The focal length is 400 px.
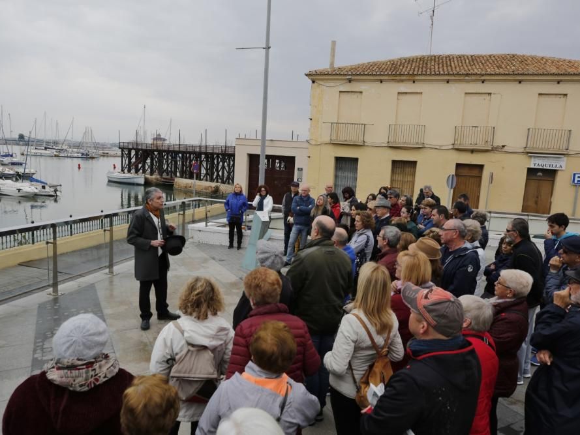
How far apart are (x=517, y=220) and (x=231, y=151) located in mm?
48466

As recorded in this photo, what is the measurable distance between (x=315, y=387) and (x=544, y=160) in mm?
19696

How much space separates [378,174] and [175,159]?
44878mm

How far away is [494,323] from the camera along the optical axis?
2.68m

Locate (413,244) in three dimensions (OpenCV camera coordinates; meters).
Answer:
(1.08, 0.24, 3.45)

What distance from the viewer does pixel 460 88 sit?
18.8m

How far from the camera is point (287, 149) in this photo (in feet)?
79.8

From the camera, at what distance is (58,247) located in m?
5.75

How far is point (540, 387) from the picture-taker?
235 centimetres

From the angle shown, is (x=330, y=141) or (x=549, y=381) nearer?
(x=549, y=381)

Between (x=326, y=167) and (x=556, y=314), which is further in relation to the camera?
(x=326, y=167)

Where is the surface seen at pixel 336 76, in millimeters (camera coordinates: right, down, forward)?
(2366, -7212, 20314)

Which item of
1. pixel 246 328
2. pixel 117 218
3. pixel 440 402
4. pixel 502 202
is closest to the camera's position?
pixel 440 402

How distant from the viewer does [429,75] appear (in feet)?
62.4

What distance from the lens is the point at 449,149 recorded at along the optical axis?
19.3 metres

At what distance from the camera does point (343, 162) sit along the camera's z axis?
21034 millimetres

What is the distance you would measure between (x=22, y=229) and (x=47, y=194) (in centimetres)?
4400

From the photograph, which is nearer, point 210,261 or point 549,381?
point 549,381

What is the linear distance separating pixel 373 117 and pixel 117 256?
15973mm

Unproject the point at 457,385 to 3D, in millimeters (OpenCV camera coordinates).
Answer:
(706, 709, 1680)

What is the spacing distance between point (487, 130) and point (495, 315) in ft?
61.0

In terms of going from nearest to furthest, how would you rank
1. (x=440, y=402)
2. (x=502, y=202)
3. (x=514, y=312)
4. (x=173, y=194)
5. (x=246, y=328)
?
1. (x=440, y=402)
2. (x=246, y=328)
3. (x=514, y=312)
4. (x=502, y=202)
5. (x=173, y=194)

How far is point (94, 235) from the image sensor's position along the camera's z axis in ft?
21.3
